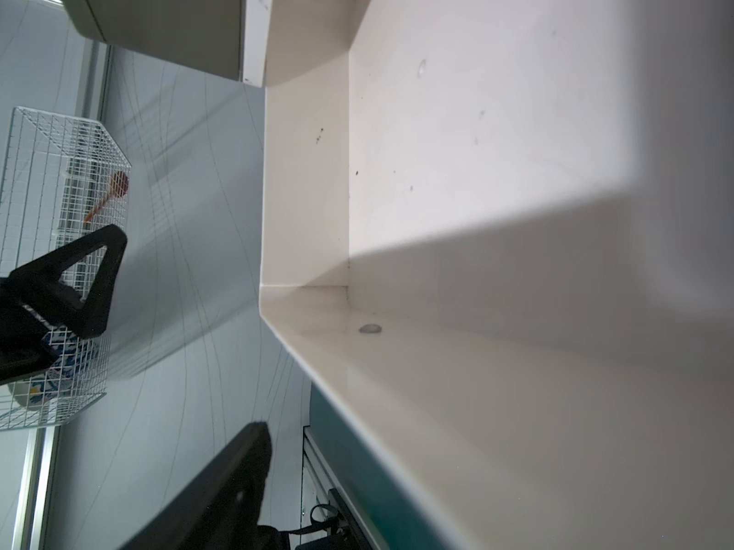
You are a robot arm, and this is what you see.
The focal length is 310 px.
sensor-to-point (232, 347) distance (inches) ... 23.3
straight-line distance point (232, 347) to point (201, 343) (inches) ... 2.2
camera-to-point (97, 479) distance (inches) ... 20.8
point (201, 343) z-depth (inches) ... 22.7
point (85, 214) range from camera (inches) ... 20.2
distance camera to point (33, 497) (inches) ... 19.9
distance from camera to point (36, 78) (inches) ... 19.5
